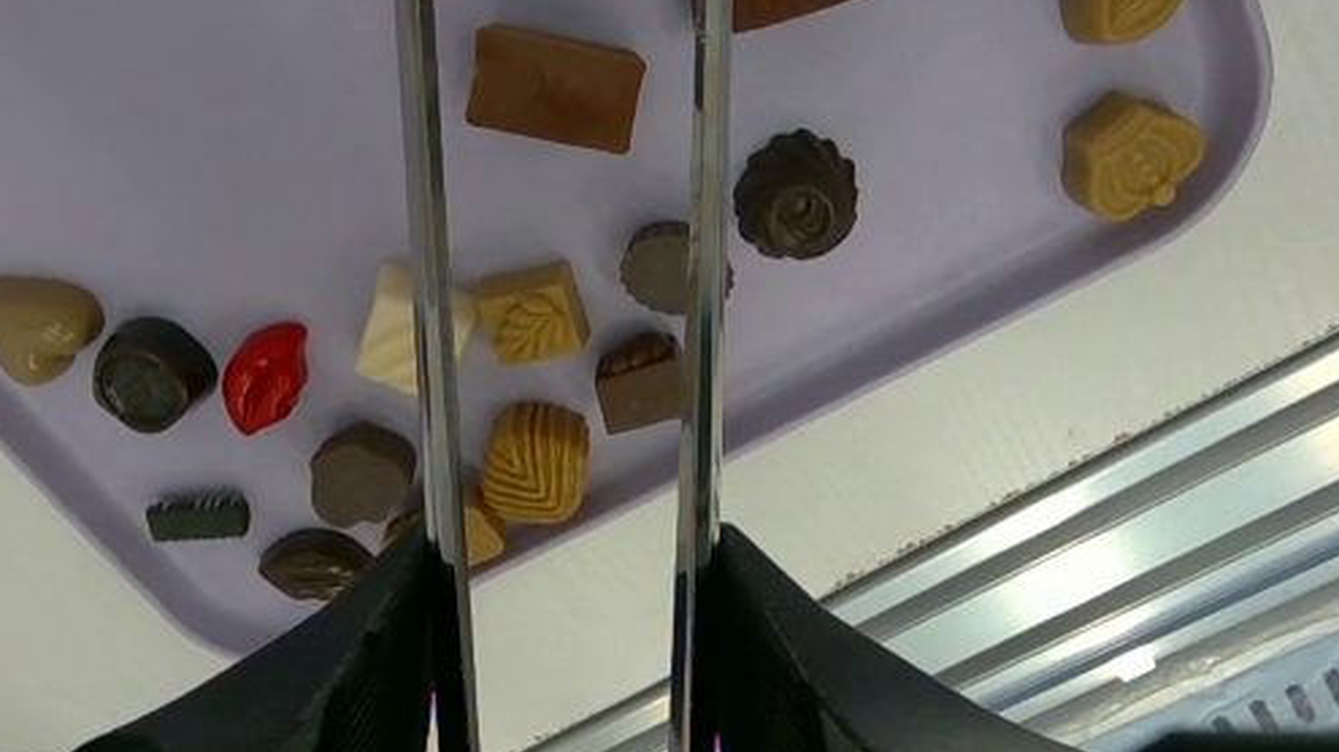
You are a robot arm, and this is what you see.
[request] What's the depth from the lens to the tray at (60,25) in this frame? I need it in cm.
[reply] 23.6 cm
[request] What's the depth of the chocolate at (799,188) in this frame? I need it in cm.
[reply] 23.3 cm
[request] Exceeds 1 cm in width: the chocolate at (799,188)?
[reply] yes
